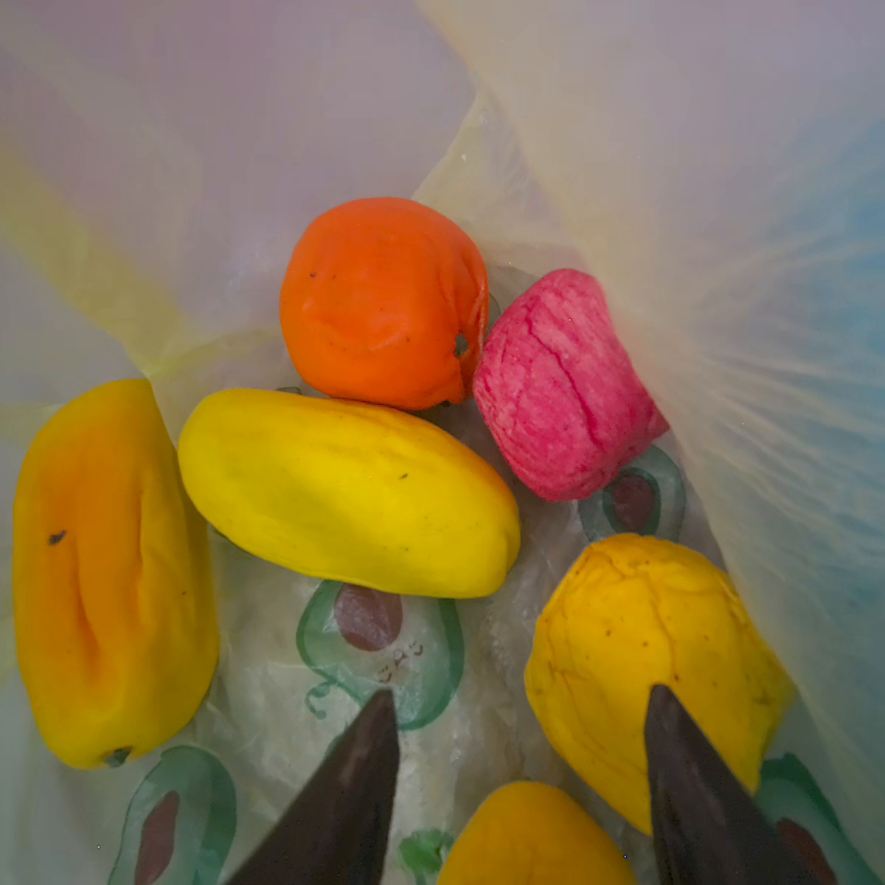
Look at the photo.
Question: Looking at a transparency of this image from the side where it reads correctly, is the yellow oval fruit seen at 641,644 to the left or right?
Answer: Right

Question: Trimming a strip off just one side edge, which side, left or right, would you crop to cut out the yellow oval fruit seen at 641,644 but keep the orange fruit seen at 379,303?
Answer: Right

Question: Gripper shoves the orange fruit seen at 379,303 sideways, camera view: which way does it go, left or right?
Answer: Left

